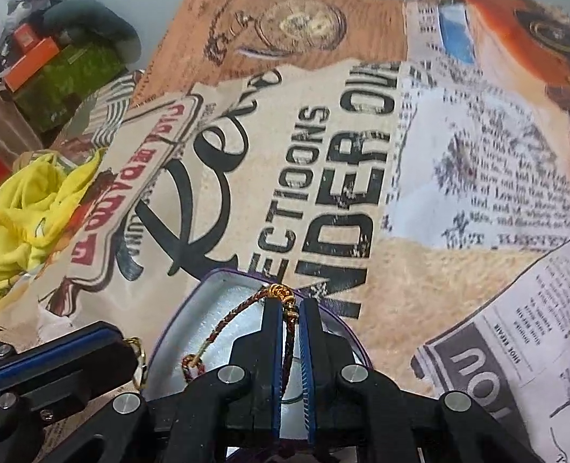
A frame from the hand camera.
Is the spot at (315, 117) nearer to the camera than the spot at (423, 55), or the other way round? spot at (315, 117)
how far apart the spot at (315, 117) and the spot at (423, 55)
(Unit: cm) Number only. 26.6
Which is nearer to the camera, would you say: the spot at (144, 21) or the spot at (94, 284)? spot at (94, 284)
